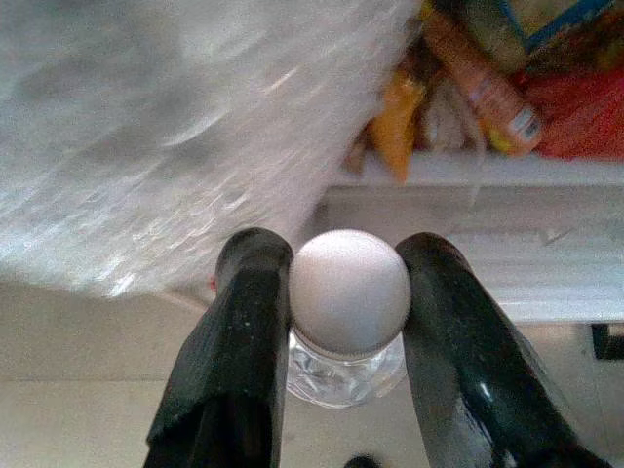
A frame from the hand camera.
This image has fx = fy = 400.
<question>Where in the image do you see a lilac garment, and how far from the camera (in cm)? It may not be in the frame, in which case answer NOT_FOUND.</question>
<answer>NOT_FOUND</answer>
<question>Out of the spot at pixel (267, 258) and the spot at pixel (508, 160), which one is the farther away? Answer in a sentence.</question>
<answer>The spot at pixel (508, 160) is further.</answer>
